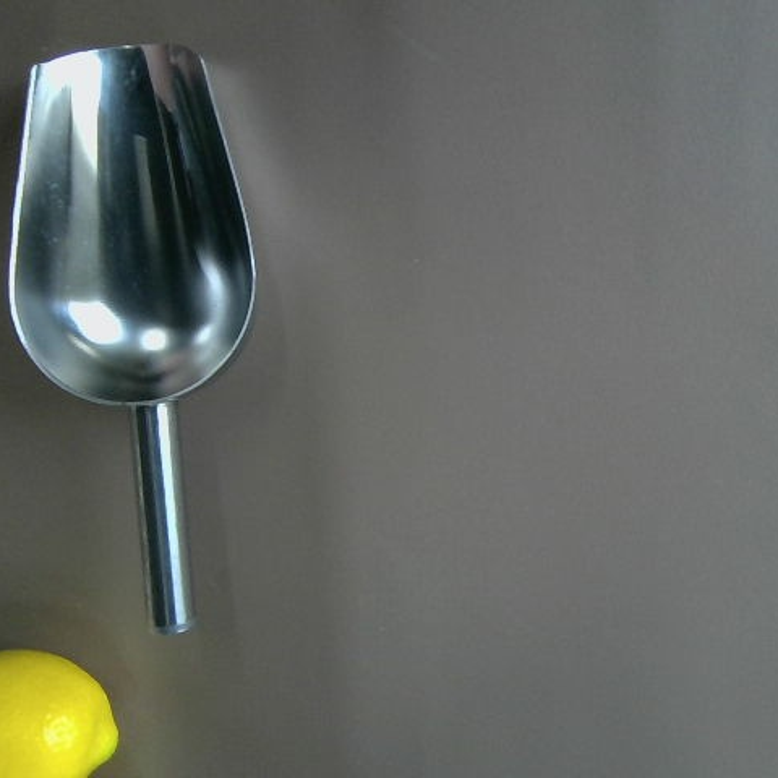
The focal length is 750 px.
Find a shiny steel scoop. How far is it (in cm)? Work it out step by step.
Location: (130, 226)
Edge pixels: (18, 338), (242, 338)
Span in the image = 242 − 18 = 224 px
Real span ≈ 8.7 cm
Depth = focal length × real span ÷ span in the image = 750 × 8.7 ÷ 224 = 29.1 cm
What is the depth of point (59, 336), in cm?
29.9
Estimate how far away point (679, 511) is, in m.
0.36
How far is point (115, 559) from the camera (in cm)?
36.1
